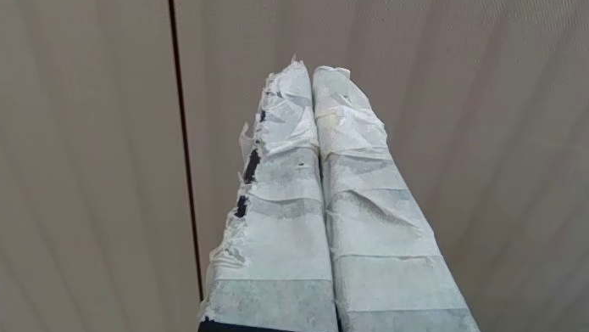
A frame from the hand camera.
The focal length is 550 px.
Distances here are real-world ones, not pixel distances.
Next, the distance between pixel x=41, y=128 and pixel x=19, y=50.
0.06 m
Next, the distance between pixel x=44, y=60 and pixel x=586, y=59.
0.33 m
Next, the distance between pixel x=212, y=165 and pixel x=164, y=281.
0.17 m
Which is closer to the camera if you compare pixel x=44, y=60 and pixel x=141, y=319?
pixel x=44, y=60
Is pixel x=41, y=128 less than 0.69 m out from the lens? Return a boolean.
true
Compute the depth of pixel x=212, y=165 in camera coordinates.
0.39 m
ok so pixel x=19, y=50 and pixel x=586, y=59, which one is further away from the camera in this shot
pixel x=586, y=59
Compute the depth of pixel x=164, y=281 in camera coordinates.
0.50 m
